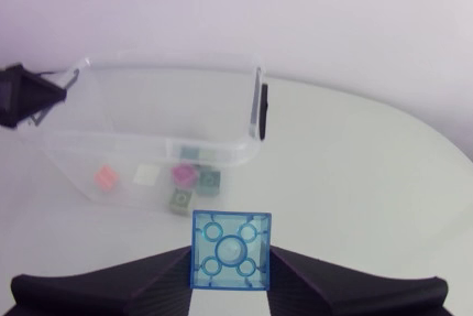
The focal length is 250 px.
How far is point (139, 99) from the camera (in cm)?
36.3
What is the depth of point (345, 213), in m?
0.37
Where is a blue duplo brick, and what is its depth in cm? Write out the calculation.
Pixel: (231, 252)
Edges: (229, 290), (232, 212)
Apparent size = sqrt((232 - 229)**2 + (290 - 212)**2) = 78 px
Actual size ~ 3.1 cm
Depth = focal length * actual size / apparent size = 250 * 3.1 / 78 = 9.9 cm
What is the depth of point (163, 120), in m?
0.39
